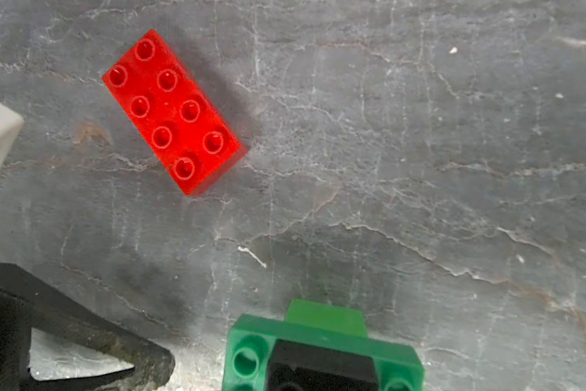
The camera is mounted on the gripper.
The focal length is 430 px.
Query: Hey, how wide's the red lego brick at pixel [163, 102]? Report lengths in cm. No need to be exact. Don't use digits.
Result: Three centimetres.
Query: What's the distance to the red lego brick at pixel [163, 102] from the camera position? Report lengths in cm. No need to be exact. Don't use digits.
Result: Nineteen centimetres.
